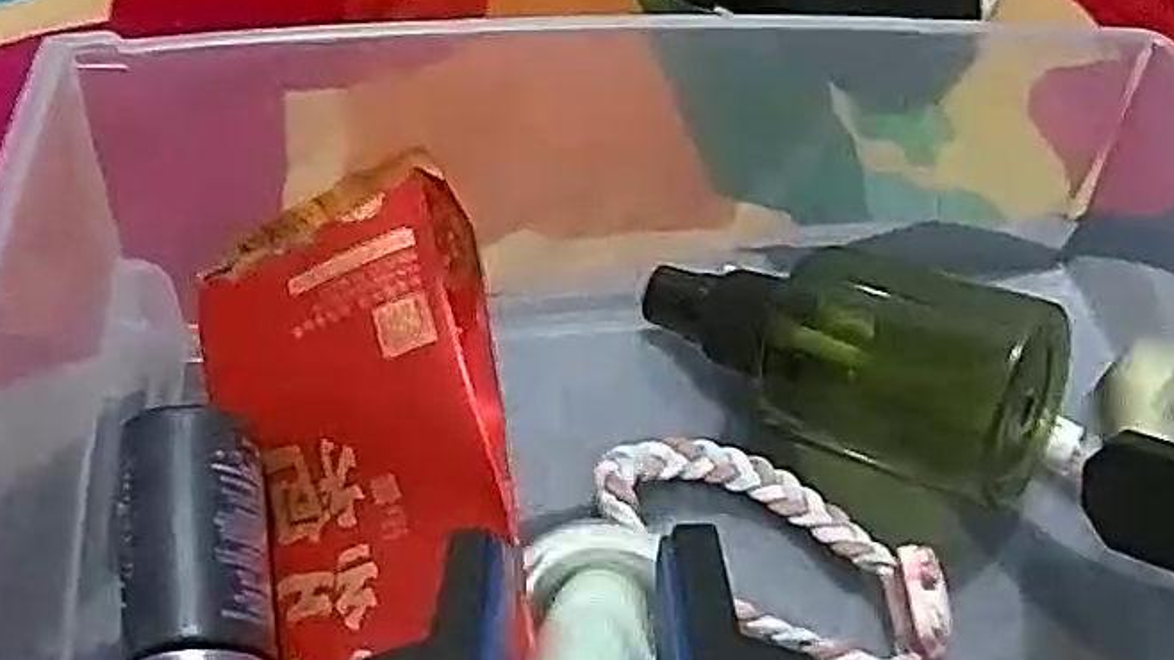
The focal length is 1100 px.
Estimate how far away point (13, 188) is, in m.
0.16
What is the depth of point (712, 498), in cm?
21.9
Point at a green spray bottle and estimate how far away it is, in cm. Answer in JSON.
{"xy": [912, 370], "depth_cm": 20.1}
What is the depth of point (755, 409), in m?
0.24
